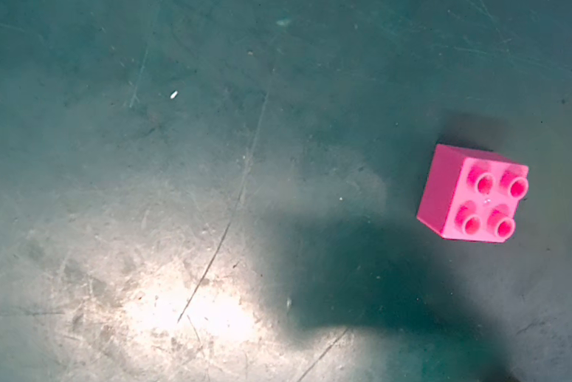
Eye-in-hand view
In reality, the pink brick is 0.036 meters wide.
